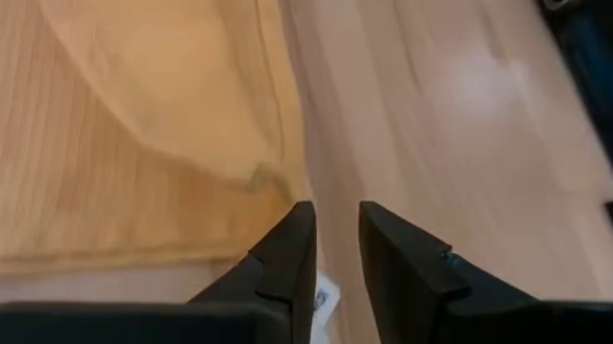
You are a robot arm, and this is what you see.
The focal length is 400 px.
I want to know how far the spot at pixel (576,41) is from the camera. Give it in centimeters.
26.2

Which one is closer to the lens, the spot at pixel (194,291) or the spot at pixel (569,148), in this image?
spot at pixel (194,291)

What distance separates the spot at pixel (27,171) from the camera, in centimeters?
15.0

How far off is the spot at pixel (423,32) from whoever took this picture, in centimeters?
23.6

